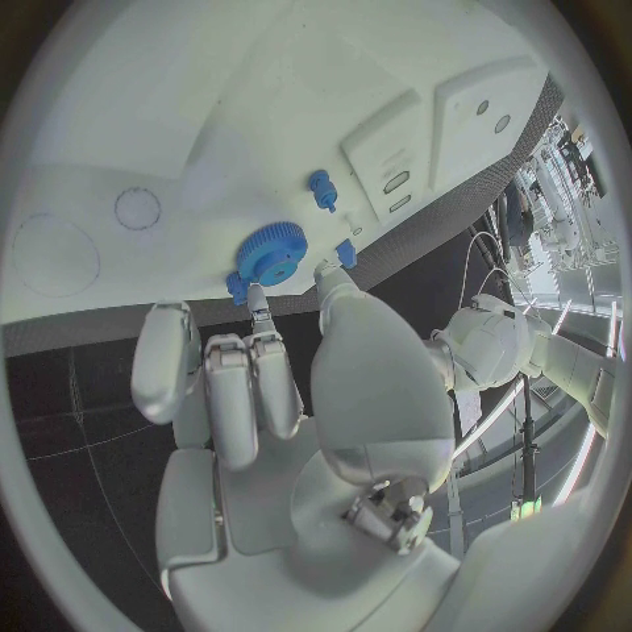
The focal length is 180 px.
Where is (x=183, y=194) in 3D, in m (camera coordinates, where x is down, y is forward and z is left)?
(-0.046, 0.065, 0.061)

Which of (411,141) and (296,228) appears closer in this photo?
(411,141)

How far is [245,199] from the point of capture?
9.0 centimetres

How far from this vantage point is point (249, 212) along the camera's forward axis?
0.101m

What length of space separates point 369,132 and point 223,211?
0.294ft

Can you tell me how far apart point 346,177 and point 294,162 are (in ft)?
0.143

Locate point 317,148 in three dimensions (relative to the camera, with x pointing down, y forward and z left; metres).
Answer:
(-0.071, 0.079, -0.004)

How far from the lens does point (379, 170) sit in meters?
0.102

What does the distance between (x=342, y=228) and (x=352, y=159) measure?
86 mm

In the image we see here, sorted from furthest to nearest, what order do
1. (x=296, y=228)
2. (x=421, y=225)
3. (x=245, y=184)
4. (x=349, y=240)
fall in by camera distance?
1. (x=421, y=225)
2. (x=349, y=240)
3. (x=296, y=228)
4. (x=245, y=184)

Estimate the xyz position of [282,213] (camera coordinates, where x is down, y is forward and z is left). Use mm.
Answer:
(-56, 117, 20)

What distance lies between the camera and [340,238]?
19.2 cm

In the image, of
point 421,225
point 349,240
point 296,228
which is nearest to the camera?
point 296,228

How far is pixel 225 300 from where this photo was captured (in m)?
0.222

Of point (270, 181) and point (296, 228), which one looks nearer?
point (270, 181)

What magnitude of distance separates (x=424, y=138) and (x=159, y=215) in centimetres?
16.8

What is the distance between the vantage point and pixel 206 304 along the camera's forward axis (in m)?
0.204

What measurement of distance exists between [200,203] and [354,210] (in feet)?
0.413

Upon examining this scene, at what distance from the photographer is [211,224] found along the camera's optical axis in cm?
9.2

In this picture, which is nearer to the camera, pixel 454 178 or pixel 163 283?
pixel 163 283

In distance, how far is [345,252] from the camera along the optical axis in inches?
7.88

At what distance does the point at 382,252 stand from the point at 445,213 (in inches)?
5.59

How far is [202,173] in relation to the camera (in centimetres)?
6.2
